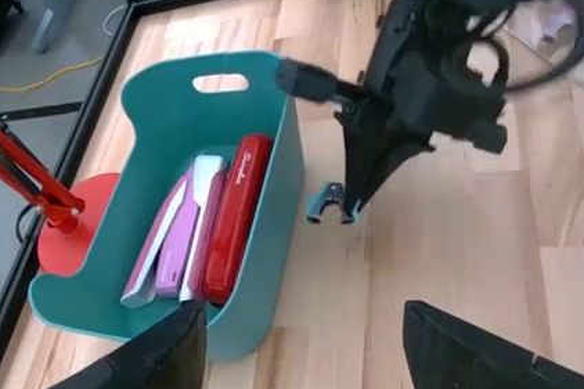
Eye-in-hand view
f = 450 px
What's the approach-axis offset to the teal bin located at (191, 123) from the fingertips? around 40.6 cm
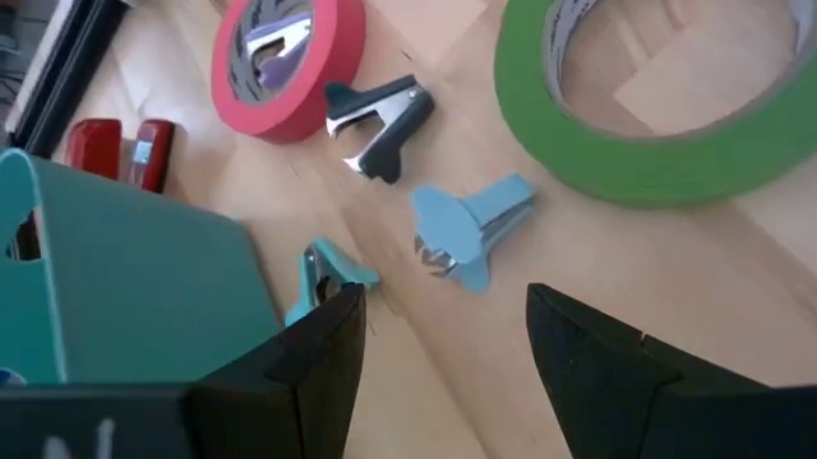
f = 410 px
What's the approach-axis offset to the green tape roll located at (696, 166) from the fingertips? around 3.3 cm
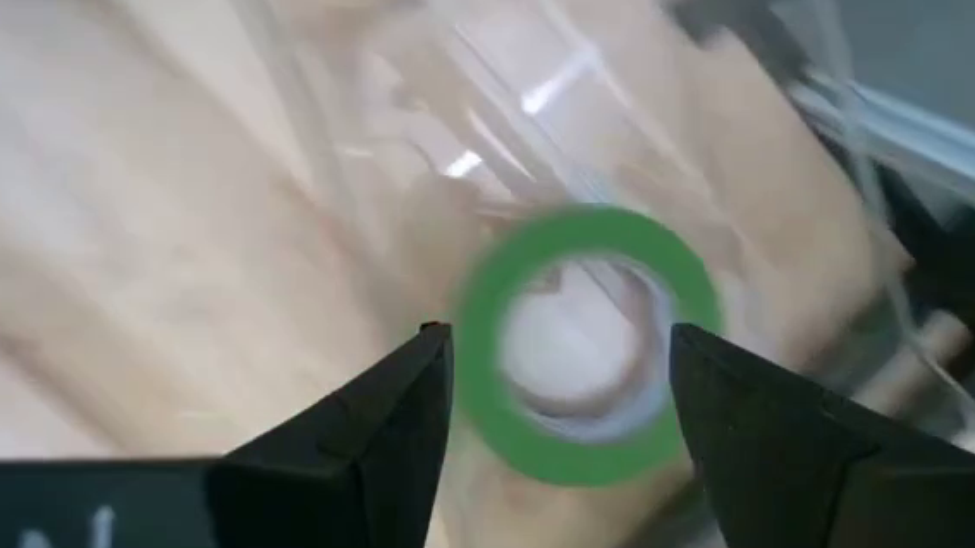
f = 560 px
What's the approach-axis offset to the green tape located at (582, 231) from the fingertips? around 11.8 cm
